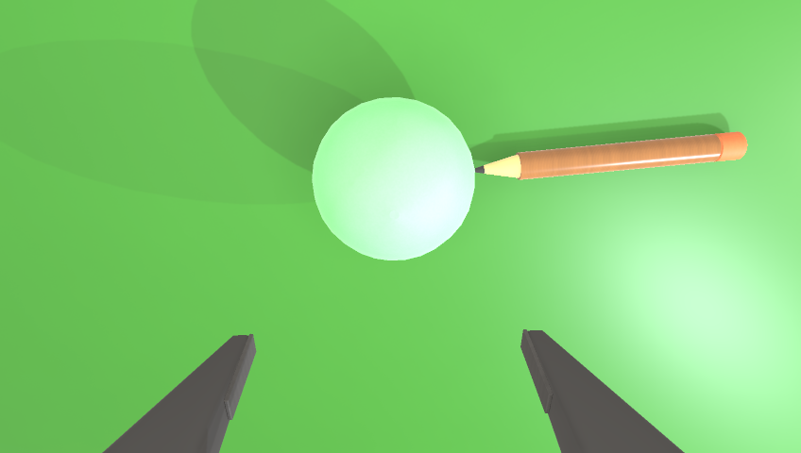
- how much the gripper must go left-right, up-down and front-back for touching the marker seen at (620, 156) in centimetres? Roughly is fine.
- 11 cm to the right, 2 cm up, 10 cm forward
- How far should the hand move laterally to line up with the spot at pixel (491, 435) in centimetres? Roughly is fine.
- 7 cm to the right
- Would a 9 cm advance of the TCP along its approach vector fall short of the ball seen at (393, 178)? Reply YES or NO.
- NO
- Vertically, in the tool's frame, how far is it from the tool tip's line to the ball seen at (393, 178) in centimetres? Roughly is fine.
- 3 cm up
